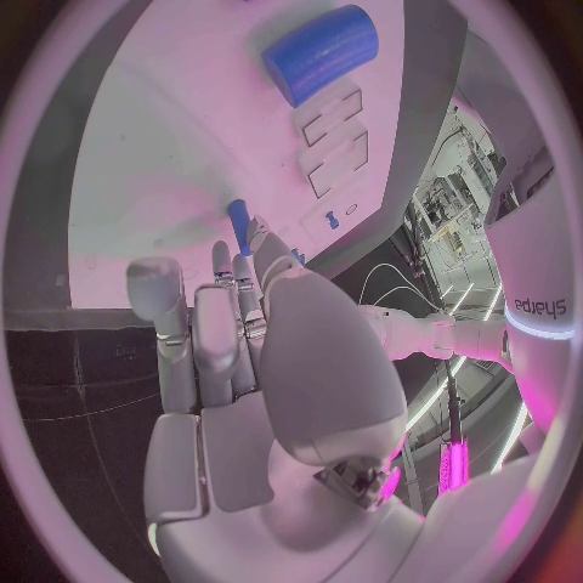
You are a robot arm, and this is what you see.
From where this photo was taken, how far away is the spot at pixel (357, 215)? 11.6 inches
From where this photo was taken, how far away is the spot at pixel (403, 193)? 12.5 inches
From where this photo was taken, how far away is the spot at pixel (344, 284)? 30.0 inches
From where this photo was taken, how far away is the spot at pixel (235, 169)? 4.6 inches
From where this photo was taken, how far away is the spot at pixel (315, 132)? 4.2 inches
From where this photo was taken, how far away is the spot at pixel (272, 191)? 6.2 inches
